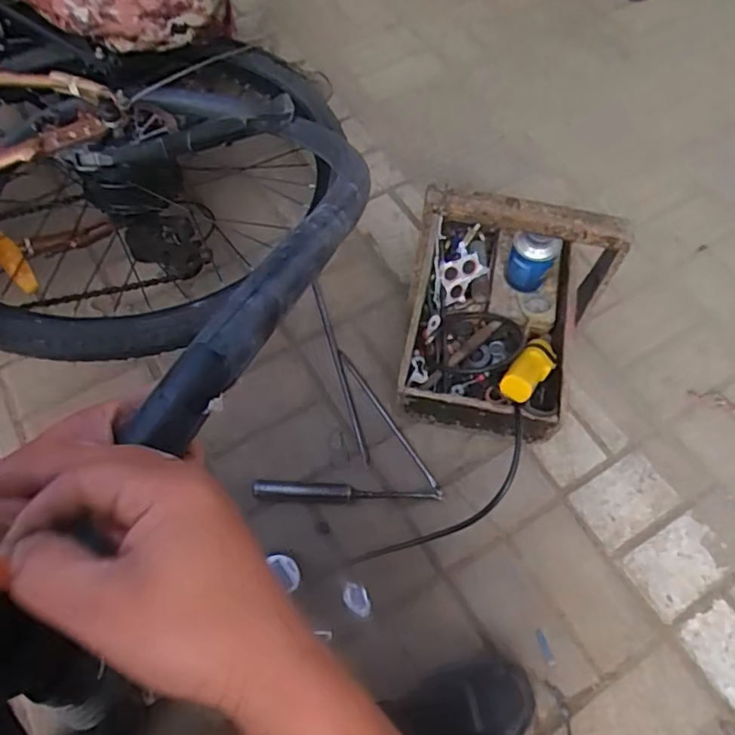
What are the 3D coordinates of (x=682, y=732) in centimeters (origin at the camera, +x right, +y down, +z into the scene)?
(35.8, 41.5, 65.0)

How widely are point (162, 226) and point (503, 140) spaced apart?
653mm

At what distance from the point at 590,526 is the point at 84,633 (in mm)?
707

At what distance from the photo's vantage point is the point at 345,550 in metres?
0.757

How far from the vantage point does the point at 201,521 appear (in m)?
0.212

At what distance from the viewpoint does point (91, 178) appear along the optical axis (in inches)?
30.29

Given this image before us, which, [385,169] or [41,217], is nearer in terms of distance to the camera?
[41,217]

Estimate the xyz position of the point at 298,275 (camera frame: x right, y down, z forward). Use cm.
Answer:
(-4.6, -6.1, 37.9)

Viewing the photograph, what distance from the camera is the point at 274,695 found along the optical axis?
0.198 m

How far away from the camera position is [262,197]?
90.9 cm

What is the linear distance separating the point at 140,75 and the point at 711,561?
3.480 feet

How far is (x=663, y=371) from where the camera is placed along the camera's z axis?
87.3cm

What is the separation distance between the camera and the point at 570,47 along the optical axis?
1.368 meters

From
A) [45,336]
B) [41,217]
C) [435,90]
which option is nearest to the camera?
[45,336]

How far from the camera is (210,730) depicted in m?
0.644

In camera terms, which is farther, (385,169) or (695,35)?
(695,35)

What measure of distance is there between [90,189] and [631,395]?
829mm

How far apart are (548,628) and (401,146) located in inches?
33.86

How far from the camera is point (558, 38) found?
137.7 centimetres

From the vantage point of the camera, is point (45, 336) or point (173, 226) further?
point (173, 226)

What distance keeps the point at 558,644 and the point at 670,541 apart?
206mm

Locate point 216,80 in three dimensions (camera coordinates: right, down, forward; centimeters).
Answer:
(-25.8, -49.2, 98.1)

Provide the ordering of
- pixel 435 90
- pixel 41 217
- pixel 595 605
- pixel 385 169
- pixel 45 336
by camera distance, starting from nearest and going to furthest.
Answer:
pixel 45 336, pixel 595 605, pixel 41 217, pixel 385 169, pixel 435 90
